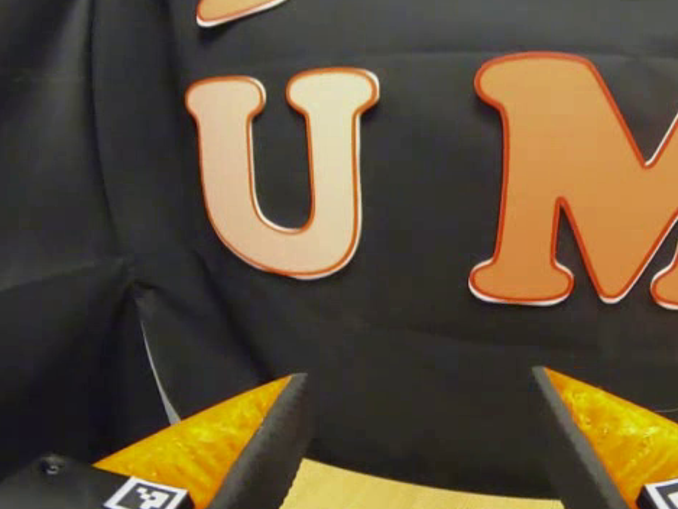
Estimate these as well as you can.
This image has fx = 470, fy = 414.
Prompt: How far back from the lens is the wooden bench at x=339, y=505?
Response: 0.633 m.

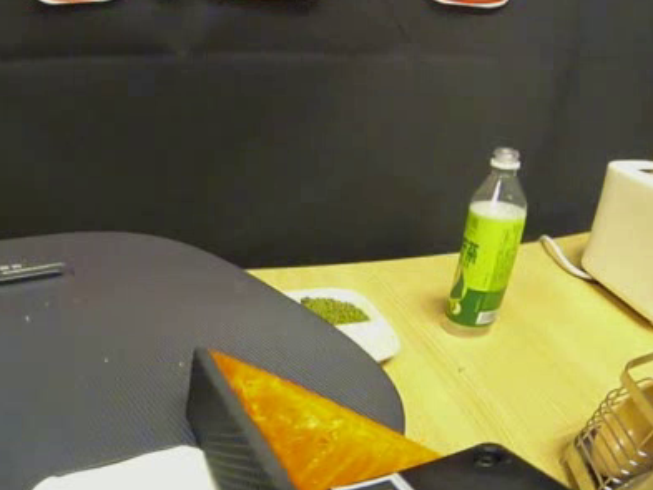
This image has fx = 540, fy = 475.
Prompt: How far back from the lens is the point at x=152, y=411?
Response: 0.146 m.

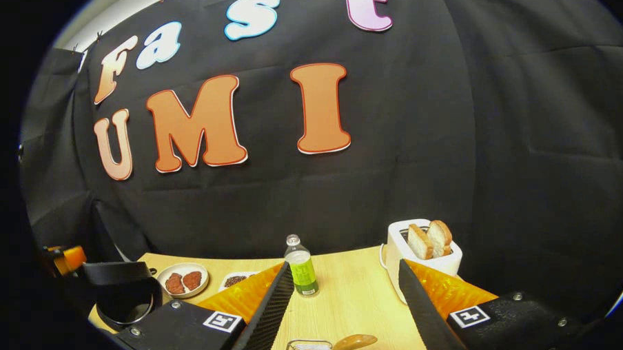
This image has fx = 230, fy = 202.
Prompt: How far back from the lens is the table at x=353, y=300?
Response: 0.449 m.

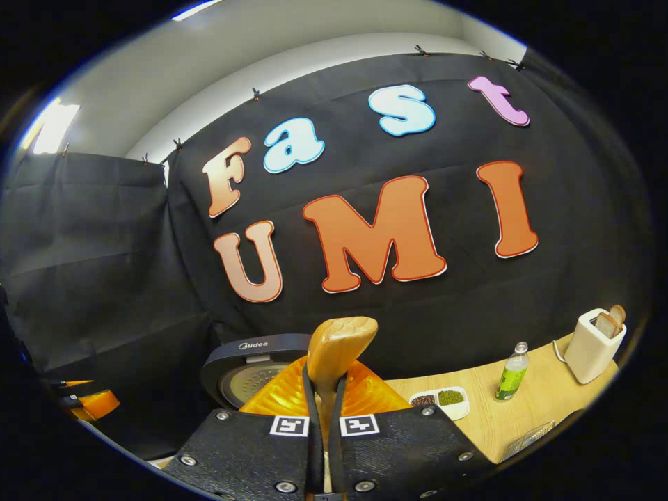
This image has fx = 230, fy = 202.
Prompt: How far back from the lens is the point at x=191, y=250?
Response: 0.895 m.

